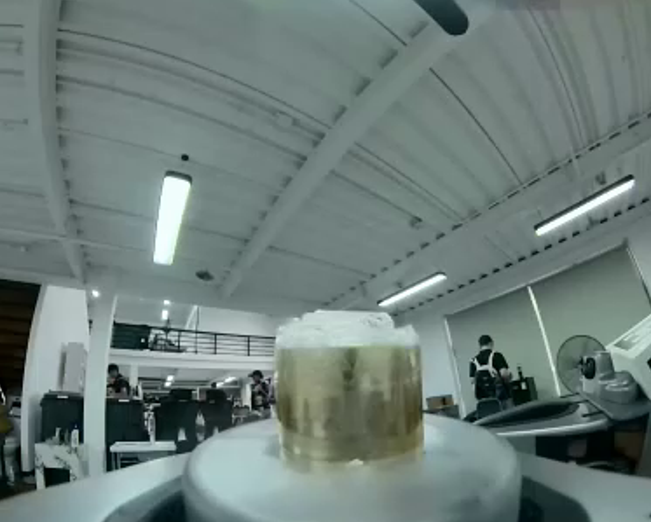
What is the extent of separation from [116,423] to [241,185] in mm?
3347

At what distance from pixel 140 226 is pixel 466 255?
14.885 ft

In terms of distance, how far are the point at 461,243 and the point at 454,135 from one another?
1.773 meters

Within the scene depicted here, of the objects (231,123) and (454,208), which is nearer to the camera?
(231,123)

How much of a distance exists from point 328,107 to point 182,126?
1095 millimetres

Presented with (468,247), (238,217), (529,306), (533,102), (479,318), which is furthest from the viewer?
(479,318)

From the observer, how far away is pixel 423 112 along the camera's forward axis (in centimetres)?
195.1

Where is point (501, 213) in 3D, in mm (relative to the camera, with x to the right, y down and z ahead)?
(2144, -667, 2914)

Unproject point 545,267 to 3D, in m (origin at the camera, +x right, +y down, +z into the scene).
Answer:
(4.022, -0.051, 3.987)

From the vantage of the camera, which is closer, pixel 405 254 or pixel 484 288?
pixel 405 254

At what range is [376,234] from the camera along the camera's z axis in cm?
337.3

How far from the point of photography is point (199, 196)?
251.8 cm

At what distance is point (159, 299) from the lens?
362.2 cm

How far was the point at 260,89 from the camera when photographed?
174.5 cm

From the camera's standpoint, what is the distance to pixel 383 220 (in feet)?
10.267

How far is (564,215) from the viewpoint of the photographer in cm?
251.1

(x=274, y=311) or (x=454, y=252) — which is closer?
(x=454, y=252)

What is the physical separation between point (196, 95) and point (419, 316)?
19.906 feet

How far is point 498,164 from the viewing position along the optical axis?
7.772 ft

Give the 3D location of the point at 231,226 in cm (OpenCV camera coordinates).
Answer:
(-104.7, -40.7, 295.3)

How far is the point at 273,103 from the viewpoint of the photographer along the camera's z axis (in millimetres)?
1842

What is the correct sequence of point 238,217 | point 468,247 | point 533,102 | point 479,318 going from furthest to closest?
point 479,318 > point 468,247 > point 238,217 > point 533,102

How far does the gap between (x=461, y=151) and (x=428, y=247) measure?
1.637 meters
